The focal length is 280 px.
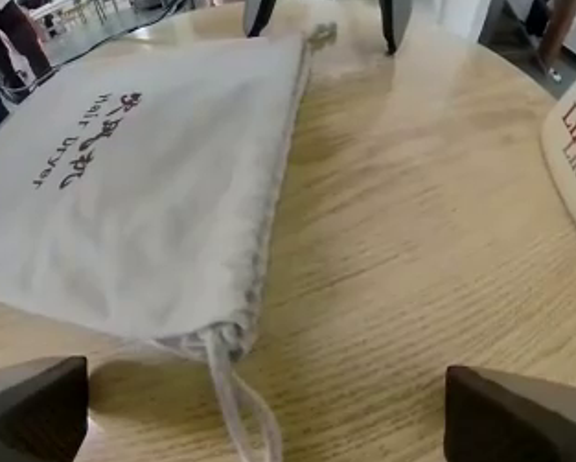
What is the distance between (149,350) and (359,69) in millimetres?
251

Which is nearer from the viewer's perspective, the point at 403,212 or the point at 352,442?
the point at 352,442

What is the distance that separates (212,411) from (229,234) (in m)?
0.07

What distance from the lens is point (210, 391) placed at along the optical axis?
3.57 inches

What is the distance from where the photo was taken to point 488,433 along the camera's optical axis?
2.69 inches

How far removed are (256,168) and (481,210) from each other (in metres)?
0.12

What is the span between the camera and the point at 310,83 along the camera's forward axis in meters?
0.20

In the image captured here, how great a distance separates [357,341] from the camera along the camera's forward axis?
0.339 feet

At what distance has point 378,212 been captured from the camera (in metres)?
0.14

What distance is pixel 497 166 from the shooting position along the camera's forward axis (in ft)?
0.51

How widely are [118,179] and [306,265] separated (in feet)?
0.38

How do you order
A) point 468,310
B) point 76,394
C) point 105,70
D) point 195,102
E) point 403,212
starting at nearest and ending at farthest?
1. point 76,394
2. point 468,310
3. point 403,212
4. point 195,102
5. point 105,70

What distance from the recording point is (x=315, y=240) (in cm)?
12.8

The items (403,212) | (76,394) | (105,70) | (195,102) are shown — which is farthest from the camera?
(105,70)

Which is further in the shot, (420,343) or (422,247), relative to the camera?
(422,247)

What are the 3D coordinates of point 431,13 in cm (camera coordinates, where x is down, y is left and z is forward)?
(-120.2, -82.8, 126.3)

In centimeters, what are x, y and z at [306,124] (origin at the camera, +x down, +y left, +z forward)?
(-6.9, -1.3, 17.5)

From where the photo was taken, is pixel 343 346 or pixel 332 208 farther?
pixel 332 208

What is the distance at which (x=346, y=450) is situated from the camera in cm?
8.2

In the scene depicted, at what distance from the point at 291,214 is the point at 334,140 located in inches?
2.42

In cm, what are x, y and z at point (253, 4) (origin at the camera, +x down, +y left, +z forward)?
(-21.4, 2.8, 22.1)

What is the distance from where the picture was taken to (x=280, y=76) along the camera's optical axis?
0.19 metres

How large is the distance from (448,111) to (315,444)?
0.22 m
